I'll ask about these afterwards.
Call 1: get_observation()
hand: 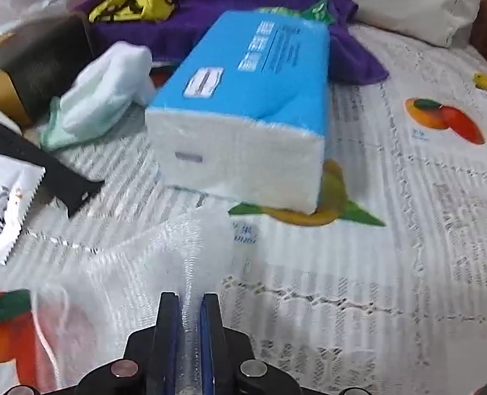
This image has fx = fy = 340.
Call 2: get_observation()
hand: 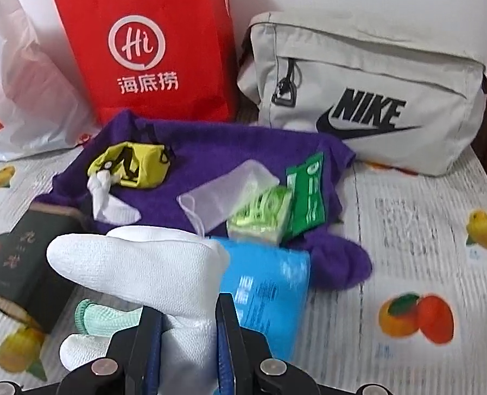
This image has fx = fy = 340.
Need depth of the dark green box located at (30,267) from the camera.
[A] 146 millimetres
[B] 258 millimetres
B

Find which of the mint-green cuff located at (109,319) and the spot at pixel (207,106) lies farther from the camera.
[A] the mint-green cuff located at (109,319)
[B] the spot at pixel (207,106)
B

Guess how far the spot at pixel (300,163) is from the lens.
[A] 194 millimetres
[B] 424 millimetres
B

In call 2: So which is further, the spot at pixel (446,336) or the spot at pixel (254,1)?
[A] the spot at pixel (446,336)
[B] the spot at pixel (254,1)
B

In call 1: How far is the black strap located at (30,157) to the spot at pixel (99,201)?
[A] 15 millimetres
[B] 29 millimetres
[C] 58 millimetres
C

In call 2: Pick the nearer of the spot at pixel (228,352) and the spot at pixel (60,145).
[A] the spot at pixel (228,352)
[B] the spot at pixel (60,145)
A

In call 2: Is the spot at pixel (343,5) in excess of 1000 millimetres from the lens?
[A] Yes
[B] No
B

